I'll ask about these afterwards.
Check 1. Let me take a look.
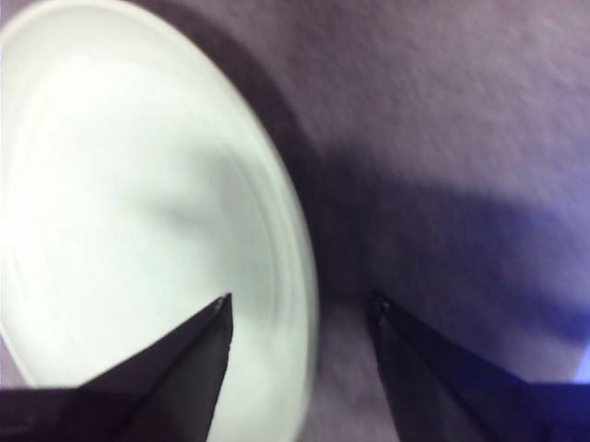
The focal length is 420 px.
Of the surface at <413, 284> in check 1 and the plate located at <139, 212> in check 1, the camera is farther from the plate located at <139, 212> in check 1.
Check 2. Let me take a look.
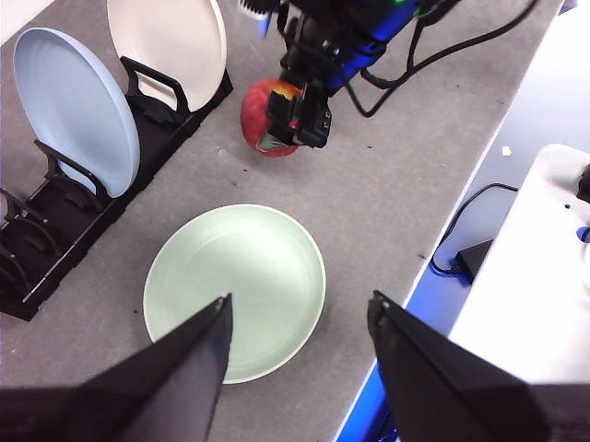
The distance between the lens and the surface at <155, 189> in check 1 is 17 cm.
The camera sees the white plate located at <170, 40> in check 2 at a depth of 55 cm.
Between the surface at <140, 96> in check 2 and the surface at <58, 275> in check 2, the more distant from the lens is the surface at <140, 96> in check 2.
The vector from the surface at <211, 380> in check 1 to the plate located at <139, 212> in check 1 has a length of 11 cm.
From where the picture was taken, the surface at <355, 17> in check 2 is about 32 cm away.
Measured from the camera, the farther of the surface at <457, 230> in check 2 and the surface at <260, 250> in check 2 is the surface at <457, 230> in check 2.
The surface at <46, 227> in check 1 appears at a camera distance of 21 cm.
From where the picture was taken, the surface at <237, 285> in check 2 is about 48 cm away.
